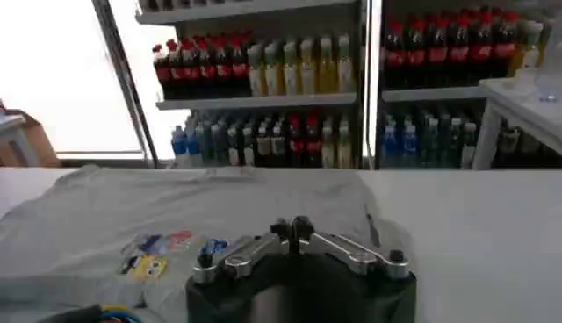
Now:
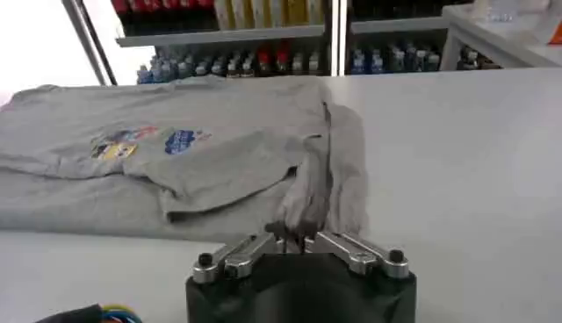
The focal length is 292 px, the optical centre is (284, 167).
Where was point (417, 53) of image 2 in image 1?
[452, 120]
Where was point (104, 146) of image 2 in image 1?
[135, 258]
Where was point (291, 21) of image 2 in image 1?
[322, 89]
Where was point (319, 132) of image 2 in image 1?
hidden
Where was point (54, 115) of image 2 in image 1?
[91, 206]
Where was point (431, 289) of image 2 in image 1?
out of view
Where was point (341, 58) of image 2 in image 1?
[371, 125]
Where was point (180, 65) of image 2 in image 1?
[213, 127]
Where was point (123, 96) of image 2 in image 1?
[158, 186]
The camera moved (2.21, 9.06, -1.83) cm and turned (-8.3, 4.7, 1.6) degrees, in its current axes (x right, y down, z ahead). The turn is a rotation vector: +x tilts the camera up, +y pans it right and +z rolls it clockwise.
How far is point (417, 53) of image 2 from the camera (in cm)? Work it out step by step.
Same point in image 1: (452, 120)
Lens distortion: small
With the camera's turn undone = (452, 120) rotated by (8.3, -4.7, -1.6) degrees = (425, 74)
Parallax in y = 74 - 53 = 21 px
Pixels from centre = 74 - 167 = -93 px
Depth = (focal length * move down - pixels from centre * move ahead) / parallax = (292 * 9.06 - (-93) * (-1.83)) / 21 = (2645.52 - 170.19) / 21 = 2475.33 / 21 = 117.9 cm
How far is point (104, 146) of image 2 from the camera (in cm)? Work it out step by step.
Same point in image 1: (135, 258)
Lens distortion: small
With the camera's turn undone = (135, 258) rotated by (8.3, -4.7, -1.6) degrees = (112, 221)
Parallax in y = 221 - 146 = 75 px
Pixels from centre = 221 - 167 = 54 px
Depth = (focal length * move down - pixels from centre * move ahead) / parallax = (292 * 9.06 - 54 * (-1.83)) / 75 = (2645.52 - (-98.82)) / 75 = 2744.34 / 75 = 36.6 cm
